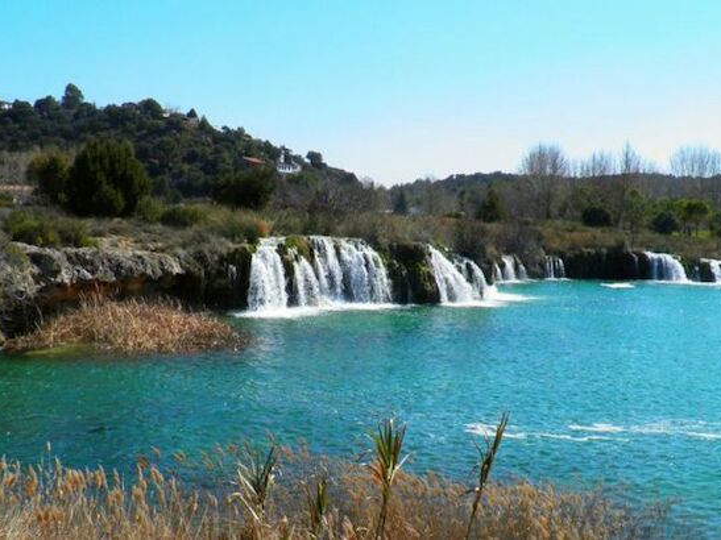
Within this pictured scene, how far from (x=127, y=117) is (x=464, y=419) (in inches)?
2678

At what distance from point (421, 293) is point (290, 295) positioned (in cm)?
506

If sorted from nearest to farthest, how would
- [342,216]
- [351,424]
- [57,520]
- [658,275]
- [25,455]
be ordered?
[57,520]
[25,455]
[351,424]
[342,216]
[658,275]

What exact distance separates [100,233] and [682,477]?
64.0 feet

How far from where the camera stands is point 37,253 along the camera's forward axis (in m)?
20.1

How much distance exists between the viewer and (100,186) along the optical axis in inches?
1162

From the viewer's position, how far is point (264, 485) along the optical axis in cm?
425

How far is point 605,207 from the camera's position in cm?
6304

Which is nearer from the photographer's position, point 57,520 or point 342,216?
point 57,520

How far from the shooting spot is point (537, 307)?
29.1m

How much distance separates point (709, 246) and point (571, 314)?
27.0m

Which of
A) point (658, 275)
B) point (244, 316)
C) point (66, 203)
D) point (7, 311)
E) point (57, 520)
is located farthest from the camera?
point (658, 275)

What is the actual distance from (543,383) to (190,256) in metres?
12.7

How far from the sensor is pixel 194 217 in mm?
29488

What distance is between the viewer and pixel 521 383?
15.4 meters

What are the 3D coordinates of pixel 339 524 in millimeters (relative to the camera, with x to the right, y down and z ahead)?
(-166, 2009, 6960)

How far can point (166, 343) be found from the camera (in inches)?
712

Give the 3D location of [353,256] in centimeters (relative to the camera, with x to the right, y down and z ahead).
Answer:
(-22, -46, 2921)

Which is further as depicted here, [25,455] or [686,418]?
[686,418]

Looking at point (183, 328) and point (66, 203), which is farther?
point (66, 203)

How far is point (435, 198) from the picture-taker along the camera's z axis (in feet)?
247

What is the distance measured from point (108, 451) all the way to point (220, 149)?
60793 millimetres

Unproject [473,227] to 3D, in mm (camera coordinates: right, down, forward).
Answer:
(5414, -2045, 42115)
